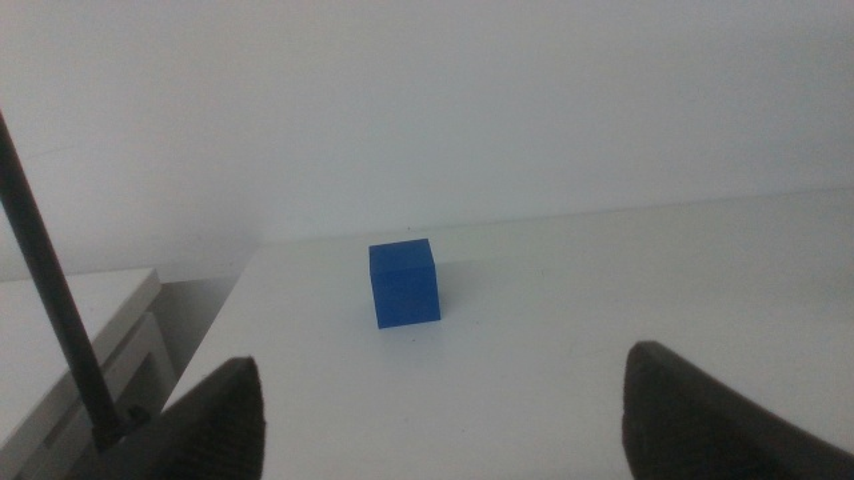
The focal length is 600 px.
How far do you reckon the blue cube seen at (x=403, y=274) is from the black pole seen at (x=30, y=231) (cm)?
25.4 centimeters

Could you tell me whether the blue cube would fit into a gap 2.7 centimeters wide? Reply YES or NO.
NO

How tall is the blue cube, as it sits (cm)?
5.4 centimeters

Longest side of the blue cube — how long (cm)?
6.9 centimeters

